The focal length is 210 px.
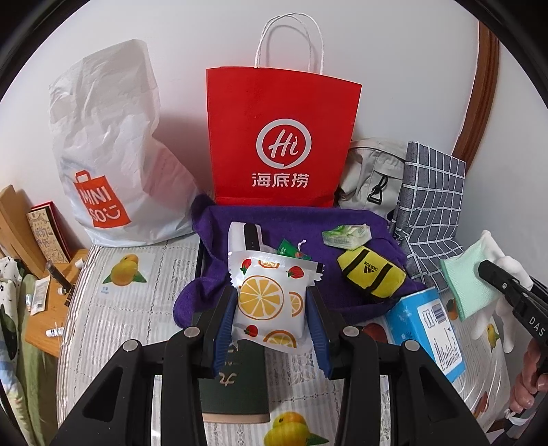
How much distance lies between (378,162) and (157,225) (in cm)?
41.1

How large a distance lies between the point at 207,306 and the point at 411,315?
0.913ft

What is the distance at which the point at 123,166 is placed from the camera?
7.81 inches

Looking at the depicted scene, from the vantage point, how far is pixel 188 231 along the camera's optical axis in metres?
0.352

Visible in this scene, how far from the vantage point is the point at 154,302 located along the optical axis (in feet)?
0.879

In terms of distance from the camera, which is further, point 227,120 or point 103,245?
point 103,245

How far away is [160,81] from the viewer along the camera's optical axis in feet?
0.885

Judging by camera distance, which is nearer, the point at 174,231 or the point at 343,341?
the point at 343,341

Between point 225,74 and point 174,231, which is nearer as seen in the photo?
point 225,74

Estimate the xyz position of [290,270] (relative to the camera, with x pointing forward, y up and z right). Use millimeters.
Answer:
(124, -19, 12)

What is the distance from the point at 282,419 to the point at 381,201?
41.1 centimetres

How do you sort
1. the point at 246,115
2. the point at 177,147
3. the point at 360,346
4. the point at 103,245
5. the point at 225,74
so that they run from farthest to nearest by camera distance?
the point at 177,147, the point at 103,245, the point at 246,115, the point at 225,74, the point at 360,346

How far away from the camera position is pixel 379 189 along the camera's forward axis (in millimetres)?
377

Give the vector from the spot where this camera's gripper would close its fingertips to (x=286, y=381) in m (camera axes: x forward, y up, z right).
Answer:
(0.087, -0.142, 0.020)

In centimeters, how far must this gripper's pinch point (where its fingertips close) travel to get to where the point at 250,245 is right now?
17.8

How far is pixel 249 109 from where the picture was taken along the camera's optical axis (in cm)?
25.3

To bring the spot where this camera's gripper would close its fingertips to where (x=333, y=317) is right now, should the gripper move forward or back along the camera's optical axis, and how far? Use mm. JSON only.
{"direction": "back", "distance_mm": 45}

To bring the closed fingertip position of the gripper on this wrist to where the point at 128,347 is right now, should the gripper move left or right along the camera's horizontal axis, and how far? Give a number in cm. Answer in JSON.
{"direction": "left", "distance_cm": 5.4}

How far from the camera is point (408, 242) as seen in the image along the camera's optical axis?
348 millimetres

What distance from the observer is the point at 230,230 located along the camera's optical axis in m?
0.323

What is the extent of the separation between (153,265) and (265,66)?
1.324 feet

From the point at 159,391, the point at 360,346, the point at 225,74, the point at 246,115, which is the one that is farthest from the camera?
the point at 246,115

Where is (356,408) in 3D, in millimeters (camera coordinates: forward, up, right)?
(39, -46, 23)

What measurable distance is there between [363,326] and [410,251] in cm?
17.9

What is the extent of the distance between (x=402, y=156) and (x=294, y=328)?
1.298ft

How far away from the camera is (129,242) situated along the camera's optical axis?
0.314 meters

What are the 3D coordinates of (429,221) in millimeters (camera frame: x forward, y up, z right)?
(368, 37, 350)
